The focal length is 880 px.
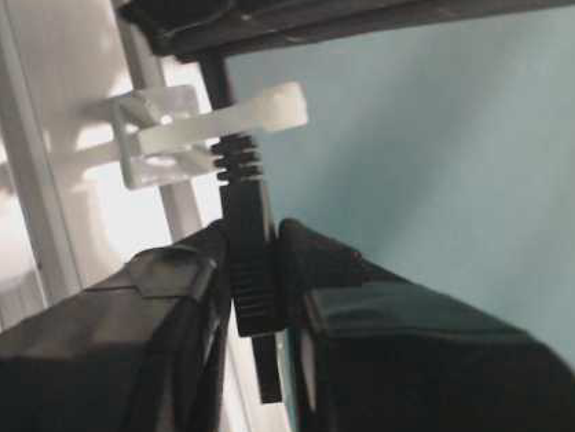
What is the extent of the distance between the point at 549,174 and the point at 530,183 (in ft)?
0.036

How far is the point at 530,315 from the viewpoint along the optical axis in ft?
0.966

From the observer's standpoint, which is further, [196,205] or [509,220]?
[509,220]

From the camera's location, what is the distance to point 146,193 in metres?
0.178

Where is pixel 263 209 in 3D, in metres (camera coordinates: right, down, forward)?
(-0.004, -0.001, 0.157)

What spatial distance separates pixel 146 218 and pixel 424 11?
0.238 feet

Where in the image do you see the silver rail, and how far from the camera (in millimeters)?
(25, 153), 164 millimeters

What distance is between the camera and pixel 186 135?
0.154m

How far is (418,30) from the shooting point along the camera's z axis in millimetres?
269

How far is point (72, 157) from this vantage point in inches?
6.64

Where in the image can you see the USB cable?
(253, 270)

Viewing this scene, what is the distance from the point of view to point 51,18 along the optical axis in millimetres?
168

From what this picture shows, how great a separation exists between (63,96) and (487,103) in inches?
6.33

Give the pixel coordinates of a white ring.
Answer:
(205, 128)

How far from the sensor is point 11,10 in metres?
0.164

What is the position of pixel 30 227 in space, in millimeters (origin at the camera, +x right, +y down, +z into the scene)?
(-49, 2, 166)

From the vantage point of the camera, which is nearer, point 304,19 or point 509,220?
point 304,19

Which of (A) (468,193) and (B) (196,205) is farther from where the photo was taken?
(A) (468,193)

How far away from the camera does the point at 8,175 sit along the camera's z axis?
16.2cm

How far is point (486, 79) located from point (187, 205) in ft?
0.460
